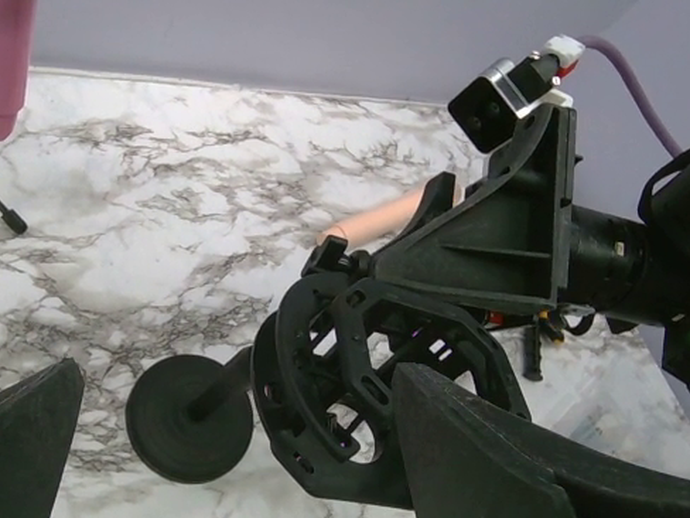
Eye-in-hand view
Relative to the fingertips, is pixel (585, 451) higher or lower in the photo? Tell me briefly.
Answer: In the photo, pixel (585, 451) appears lower than the fingertips.
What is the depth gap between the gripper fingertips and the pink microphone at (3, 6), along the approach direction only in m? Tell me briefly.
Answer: I'd say 0.246 metres.
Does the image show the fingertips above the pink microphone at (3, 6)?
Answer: No.
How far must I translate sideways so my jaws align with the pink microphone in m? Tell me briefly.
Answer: About 0.140 metres to the left, I think.
